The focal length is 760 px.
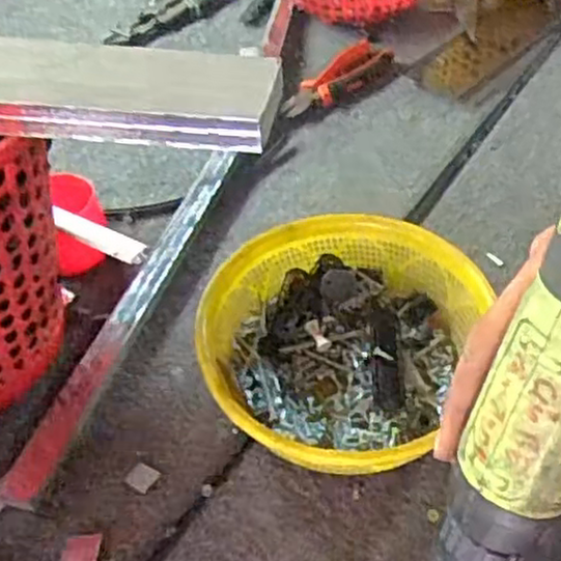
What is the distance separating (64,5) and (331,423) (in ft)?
1.97

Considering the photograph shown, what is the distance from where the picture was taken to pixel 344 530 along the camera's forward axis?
463 mm

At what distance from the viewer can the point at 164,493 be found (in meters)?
0.49

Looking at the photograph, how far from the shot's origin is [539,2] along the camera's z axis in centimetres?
85.5

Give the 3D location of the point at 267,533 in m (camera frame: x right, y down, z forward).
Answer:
(-0.005, 0.150, 0.468)

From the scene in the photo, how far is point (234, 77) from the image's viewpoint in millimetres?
423

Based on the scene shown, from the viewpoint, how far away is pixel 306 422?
48.7 cm

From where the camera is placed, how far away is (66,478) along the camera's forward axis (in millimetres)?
499

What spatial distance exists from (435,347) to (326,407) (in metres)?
0.09

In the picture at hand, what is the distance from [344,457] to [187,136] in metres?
0.19

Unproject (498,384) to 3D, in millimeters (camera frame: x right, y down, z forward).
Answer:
(81, 39, 273)

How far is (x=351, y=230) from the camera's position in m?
0.53

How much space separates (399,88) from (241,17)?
229mm

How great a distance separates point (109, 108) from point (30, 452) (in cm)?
23.5

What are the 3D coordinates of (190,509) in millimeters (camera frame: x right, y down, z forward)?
(-51, 138, 482)

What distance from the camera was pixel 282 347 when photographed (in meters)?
0.52

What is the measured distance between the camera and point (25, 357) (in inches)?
20.15

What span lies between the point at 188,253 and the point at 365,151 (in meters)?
0.20
